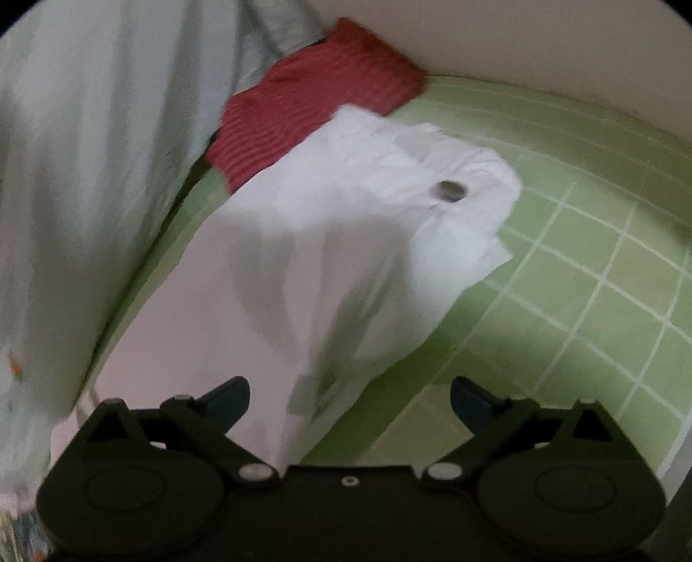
[request] What distance is point (151, 516) from the camera at?
(A) 3.6 cm (B) 7.0 cm
[reply] A
[request] Point (380, 418) further away than point (205, 154)?
(A) Yes (B) No
[reply] B
[request] How far are point (434, 91) and point (91, 340) from each other?
(A) 103.7 cm (B) 62.5 cm
[reply] B
[request] Is it the case that point (91, 340) lies farther from the camera than point (434, 91)?
(A) Yes (B) No
[reply] A
